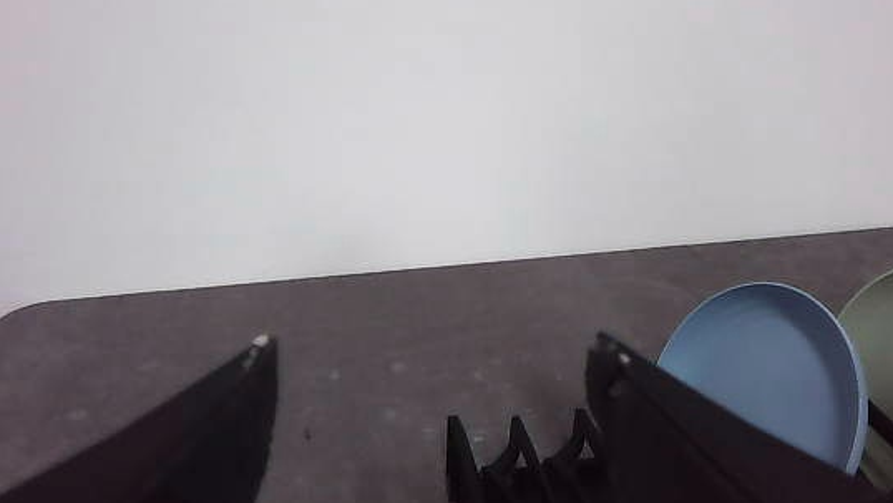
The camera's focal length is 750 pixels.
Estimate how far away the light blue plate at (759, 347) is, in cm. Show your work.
Actual size ≈ 15.3 cm
Edge pixels: (698, 308), (866, 412)
Size in the image = sqrt((866 - 698)^2 + (412 - 308)^2) = 198 px
Distance from the camera = focal length * actual size / size in the image = 750 * 15.3 / 198 = 58.0 cm
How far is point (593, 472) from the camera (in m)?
0.618
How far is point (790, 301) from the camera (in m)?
0.568
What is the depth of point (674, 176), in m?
0.967
